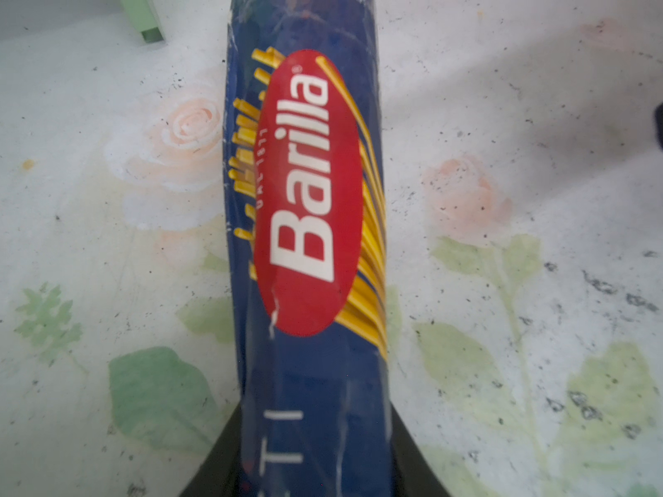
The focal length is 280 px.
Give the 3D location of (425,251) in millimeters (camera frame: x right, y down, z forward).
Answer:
(44, 1, 137)

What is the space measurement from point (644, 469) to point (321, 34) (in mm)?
188

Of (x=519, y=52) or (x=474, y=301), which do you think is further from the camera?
(x=519, y=52)

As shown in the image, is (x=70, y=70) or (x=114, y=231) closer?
(x=114, y=231)

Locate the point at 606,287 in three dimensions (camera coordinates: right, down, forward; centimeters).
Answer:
(12.6, 1.7, 13.7)

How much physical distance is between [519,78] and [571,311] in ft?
0.452

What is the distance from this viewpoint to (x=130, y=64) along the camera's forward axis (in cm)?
16.6

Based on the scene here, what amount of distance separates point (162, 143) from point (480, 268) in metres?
0.175

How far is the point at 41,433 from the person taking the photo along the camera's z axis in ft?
0.330

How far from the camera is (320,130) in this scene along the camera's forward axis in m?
0.081

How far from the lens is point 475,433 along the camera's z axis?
11.3 cm

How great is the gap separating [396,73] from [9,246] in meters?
0.226

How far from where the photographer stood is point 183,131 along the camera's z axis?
0.496 ft

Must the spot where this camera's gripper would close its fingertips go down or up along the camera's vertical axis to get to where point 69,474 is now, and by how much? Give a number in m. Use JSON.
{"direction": "down", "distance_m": 0.028}

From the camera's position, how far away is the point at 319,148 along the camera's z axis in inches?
3.13

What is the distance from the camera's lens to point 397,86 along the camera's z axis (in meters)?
0.173

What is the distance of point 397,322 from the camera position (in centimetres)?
12.4

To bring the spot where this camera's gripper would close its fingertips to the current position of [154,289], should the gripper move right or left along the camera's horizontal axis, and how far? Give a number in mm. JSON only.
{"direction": "left", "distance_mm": 73}

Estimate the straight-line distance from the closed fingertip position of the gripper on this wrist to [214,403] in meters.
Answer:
0.042

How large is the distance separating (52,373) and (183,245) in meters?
0.068

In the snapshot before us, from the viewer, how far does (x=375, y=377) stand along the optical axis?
6.4 cm

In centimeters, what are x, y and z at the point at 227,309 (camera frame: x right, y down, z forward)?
(-4.6, 2.5, 12.1)

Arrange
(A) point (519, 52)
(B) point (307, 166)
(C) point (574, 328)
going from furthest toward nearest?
(A) point (519, 52)
(C) point (574, 328)
(B) point (307, 166)

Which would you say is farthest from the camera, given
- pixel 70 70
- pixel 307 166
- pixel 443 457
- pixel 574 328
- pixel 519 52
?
pixel 519 52

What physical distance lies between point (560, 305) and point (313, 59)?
14.2 centimetres

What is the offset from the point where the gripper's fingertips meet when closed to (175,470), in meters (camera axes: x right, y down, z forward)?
(-0.050, 0.027, 0.005)

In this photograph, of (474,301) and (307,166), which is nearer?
(307,166)
